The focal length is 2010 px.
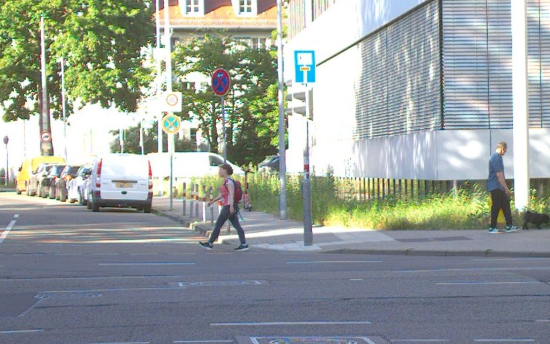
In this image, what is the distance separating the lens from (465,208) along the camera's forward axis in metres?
41.1

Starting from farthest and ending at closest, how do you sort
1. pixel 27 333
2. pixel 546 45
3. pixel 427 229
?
pixel 546 45
pixel 427 229
pixel 27 333

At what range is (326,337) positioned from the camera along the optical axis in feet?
56.6

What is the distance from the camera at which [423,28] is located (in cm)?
5304

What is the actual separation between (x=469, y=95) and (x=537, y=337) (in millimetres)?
29873

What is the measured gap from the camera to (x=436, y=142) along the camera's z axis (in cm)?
5019

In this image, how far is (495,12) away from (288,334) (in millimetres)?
30149

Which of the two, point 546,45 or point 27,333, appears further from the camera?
point 546,45

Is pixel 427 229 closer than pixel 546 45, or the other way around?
pixel 427 229

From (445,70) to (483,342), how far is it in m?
32.7

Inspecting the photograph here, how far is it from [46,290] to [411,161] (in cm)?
3176

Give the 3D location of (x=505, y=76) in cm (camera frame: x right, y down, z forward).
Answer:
(540, -222, 4700)

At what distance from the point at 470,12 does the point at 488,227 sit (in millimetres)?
8288

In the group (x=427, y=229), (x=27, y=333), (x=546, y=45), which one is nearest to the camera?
(x=27, y=333)

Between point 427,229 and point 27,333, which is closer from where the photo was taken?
point 27,333

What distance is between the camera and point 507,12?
4696 cm

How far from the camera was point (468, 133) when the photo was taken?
154 feet

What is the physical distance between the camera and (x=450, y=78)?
1903 inches

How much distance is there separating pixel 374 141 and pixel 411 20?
8.73 metres

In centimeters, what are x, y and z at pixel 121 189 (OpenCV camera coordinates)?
(-478, 53, 6293)

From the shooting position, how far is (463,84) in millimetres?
46871

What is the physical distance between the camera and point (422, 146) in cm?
5274

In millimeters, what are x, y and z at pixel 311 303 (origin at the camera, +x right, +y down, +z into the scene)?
(384, 1371, 21143)
